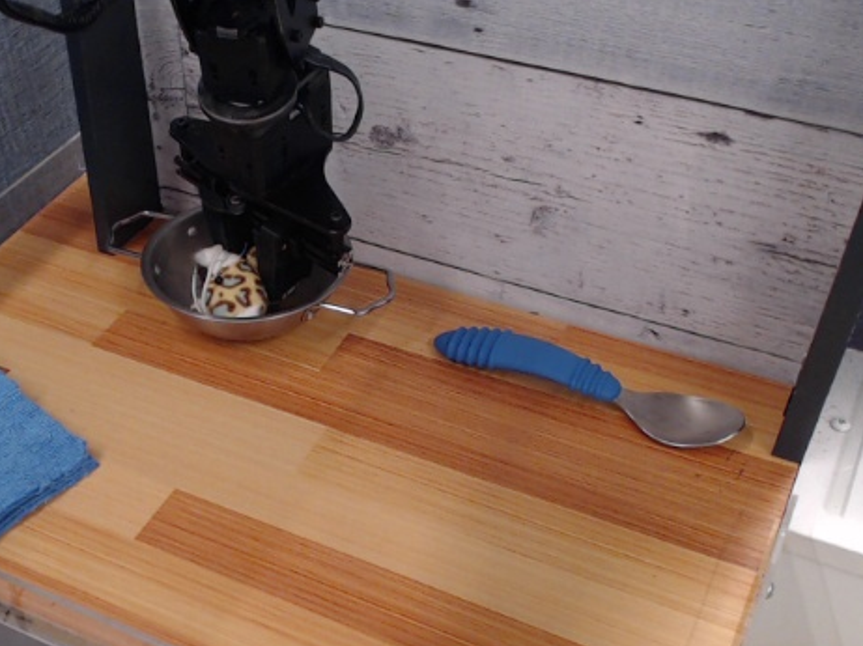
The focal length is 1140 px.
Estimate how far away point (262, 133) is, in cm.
45.2
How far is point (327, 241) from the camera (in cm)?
48.6
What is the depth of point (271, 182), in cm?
47.5
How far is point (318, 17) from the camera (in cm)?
44.9
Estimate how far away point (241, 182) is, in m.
0.479
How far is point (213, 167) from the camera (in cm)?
48.9
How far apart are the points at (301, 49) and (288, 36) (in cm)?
2.0
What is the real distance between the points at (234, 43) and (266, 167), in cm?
5.7
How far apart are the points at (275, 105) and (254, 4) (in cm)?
3.8
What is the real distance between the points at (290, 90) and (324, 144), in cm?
4.6
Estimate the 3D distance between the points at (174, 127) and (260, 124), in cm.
7.6
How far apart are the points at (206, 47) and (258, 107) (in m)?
0.030
